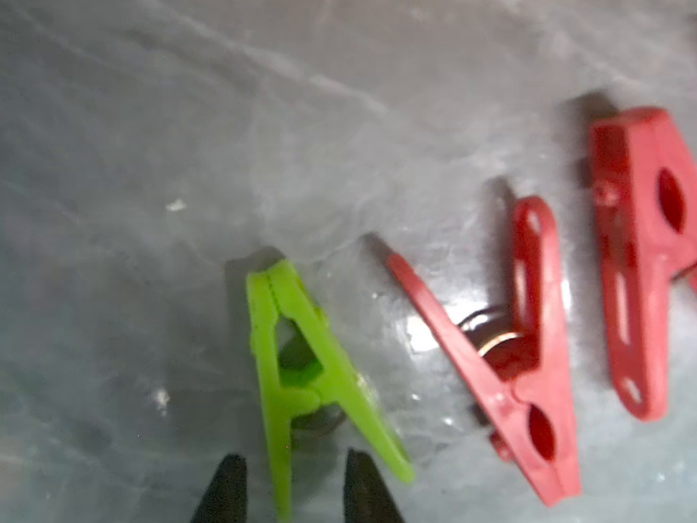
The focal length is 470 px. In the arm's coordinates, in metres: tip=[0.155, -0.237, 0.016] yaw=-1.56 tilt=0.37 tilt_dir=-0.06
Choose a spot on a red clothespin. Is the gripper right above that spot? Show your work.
Red clothespin: pixel (666, 236)
Going straight down, the gripper lands at: (302, 456)
Error right in the picture ≈ 0.065 m
Error up in the picture ≈ 0.046 m
Picture right, in the arm's axes = (cos(yaw), sin(yaw)) = (cos(-1.56), sin(-1.56)) = (0.011, -1.000)
Picture up, in the arm's axes = (-sin(yaw), cos(yaw)) = (1.000, 0.011)
Move = error right × picture right + error up × picture up = 0.065 × (0.011, -1.000) + 0.046 × (1.000, 0.011) = (0.047, -0.064) m
Target = tip + move = (0.155, -0.237) + (0.047, -0.064) = (0.202, -0.301) m
Distance to move = √(0.047² + (-0.064)²) = 0.079 m
Lined up (within 0.02 m)? 0.079 ≥ 0.02, so no
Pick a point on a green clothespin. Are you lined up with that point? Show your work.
Green clothespin: pixel (294, 390)
Going straight down, the gripper lands at: (302, 456)
Error right in the picture ≈ -0.002 m
Error up in the picture ≈ 0.017 m
Picture right, in the arm's axes = (cos(yaw), sin(yaw)) = (cos(-1.56), sin(-1.56)) = (0.011, -1.000)
Picture up, in the arm's axes = (-sin(yaw), cos(yaw)) = (1.000, 0.011)
Move = error right × picture right + error up × picture up = -0.002 × (0.011, -1.000) + 0.017 × (1.000, 0.011) = (0.017, 0.002) m
Target = tip + move = (0.155, -0.237) + (0.017, 0.002) = (0.172, -0.235) m
Distance to move = √(0.017² + 0.002²) = 0.017 m
Lined up (within 0.02 m)? 0.017 < 0.02, so yes
